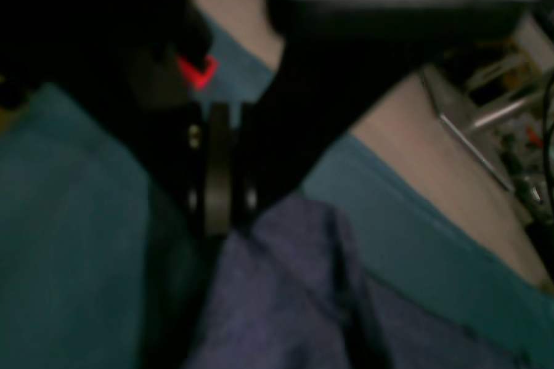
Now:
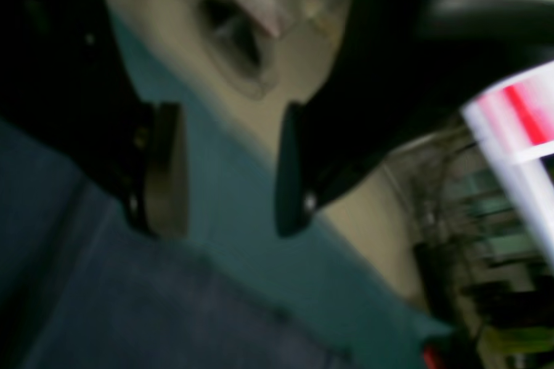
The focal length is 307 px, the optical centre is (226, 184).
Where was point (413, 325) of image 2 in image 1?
[551, 314]
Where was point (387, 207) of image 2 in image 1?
[486, 189]
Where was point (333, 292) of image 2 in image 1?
[467, 290]
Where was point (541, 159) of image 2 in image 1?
out of view
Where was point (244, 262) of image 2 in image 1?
[368, 264]
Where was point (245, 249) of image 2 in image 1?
[363, 249]
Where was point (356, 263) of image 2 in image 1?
[479, 254]
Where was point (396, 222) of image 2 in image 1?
[501, 204]
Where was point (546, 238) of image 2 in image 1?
out of view
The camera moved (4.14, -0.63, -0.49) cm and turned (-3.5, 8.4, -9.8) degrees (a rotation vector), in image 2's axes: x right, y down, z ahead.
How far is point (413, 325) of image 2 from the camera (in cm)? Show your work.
Match in image 1: (551, 314)
Lens distortion: too large to triangulate
Depth ≈ 48.4 cm
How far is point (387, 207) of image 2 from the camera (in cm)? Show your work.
Match in image 1: (486, 189)
Lens distortion: too large to triangulate
Depth ≈ 69.6 cm
